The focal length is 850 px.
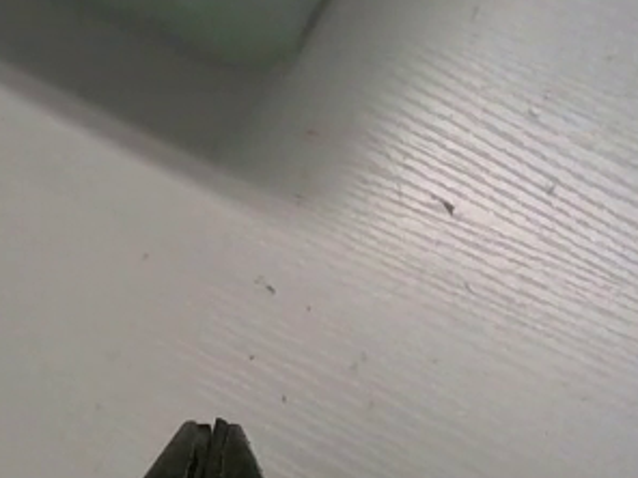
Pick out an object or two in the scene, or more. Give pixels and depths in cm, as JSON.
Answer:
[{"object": "bare table", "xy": [593, 209], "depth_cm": 26.0}]

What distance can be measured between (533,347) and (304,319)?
70mm

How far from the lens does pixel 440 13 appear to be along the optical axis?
0.28 metres

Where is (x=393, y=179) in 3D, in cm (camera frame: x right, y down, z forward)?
(2.3, -1.8, 27.2)

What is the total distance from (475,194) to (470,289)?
0.03 metres

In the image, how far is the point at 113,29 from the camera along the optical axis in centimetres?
29.8

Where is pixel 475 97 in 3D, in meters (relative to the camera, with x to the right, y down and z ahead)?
(0.047, -0.042, 0.272)

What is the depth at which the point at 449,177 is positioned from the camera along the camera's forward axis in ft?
0.88

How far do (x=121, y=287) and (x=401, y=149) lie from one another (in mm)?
103

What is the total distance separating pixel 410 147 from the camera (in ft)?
0.90

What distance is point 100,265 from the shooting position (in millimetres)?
286

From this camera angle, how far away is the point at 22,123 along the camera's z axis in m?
0.30

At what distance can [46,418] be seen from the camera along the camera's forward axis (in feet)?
0.92

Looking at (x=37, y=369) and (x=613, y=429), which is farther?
(x=37, y=369)

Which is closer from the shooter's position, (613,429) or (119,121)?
(613,429)

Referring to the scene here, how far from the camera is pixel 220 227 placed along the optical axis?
0.919 ft

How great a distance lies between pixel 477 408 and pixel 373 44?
119 mm
